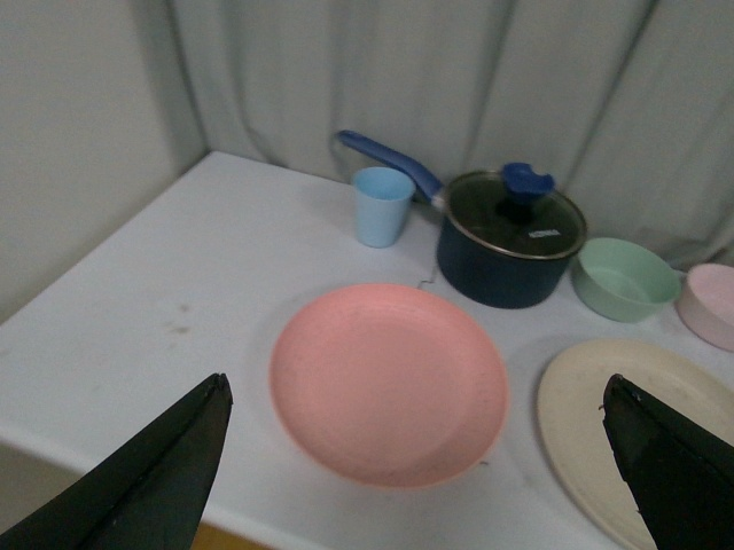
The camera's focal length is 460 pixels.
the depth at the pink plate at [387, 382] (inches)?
17.8 in

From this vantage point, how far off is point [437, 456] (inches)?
15.6 in

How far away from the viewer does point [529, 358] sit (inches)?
19.4 in

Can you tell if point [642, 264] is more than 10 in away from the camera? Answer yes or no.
Yes

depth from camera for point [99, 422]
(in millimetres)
397 mm

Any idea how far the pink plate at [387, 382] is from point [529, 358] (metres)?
0.161 m

